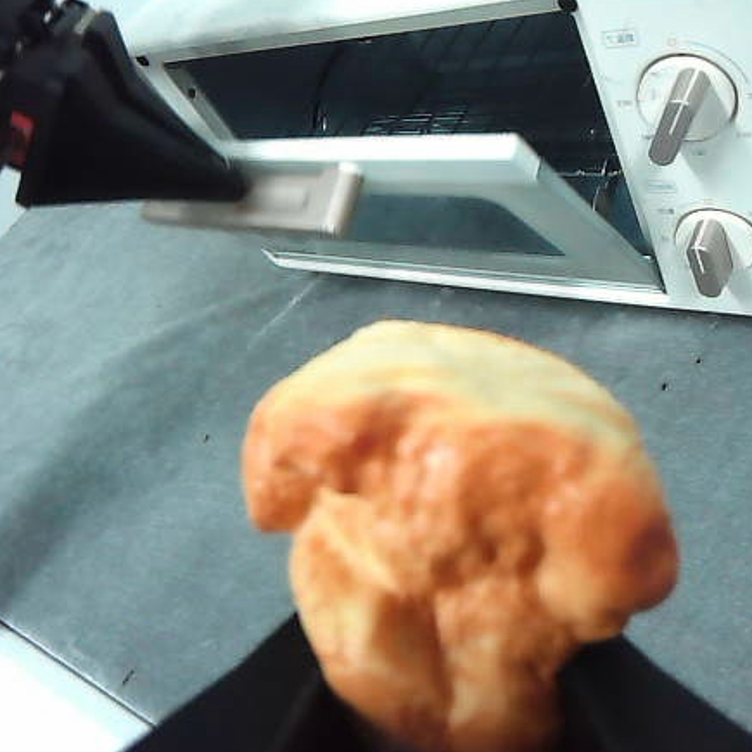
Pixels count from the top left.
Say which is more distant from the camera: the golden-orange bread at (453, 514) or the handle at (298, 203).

The handle.

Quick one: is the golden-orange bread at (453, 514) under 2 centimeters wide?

No.

